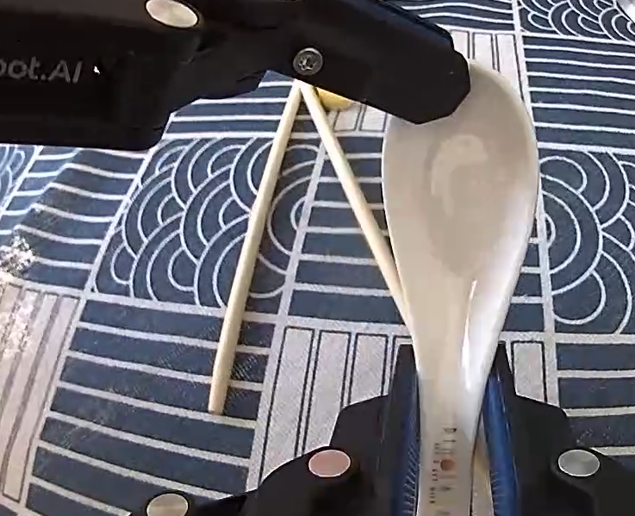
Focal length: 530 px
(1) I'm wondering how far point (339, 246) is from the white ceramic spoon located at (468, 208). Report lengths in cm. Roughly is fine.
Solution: about 6 cm
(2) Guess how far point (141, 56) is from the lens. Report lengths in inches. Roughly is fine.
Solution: about 2 in
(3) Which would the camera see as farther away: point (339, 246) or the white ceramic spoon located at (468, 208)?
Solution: point (339, 246)
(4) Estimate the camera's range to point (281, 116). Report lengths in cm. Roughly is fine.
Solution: about 20 cm
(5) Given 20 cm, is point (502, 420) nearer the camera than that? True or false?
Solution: true
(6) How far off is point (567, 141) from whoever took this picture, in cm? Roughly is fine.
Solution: about 17 cm
